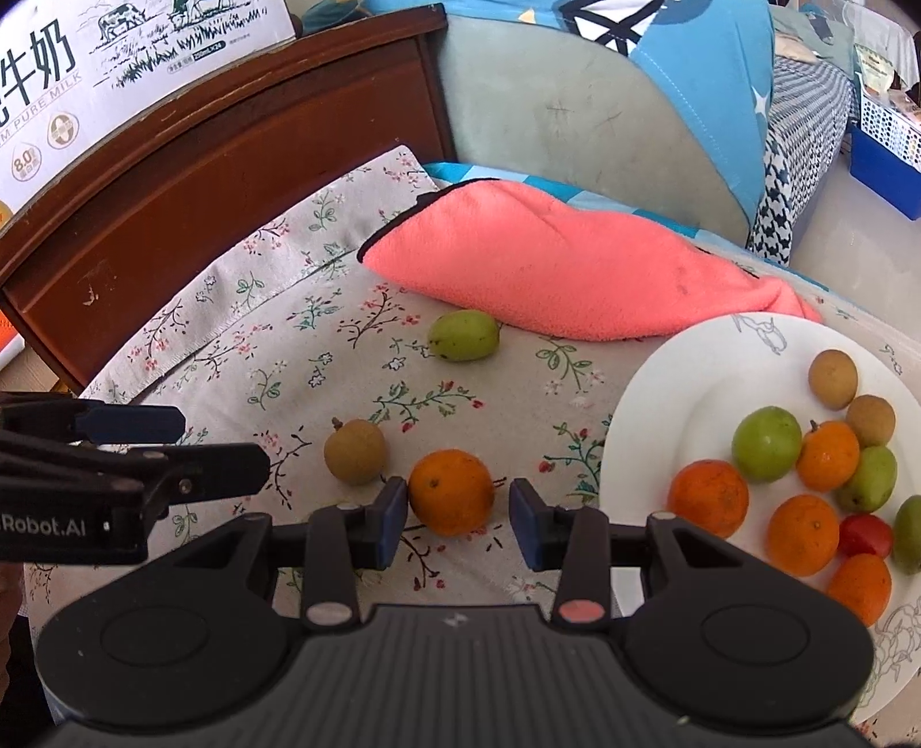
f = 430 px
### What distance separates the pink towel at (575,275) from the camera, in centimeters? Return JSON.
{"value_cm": 22.0}

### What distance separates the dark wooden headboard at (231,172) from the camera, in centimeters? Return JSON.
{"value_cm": 28.0}

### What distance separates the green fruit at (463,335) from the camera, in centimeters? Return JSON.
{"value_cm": 21.1}

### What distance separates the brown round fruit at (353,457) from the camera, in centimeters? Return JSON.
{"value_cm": 17.8}

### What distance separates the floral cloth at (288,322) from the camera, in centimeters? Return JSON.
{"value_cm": 28.0}

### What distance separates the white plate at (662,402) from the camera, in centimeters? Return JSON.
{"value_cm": 17.1}

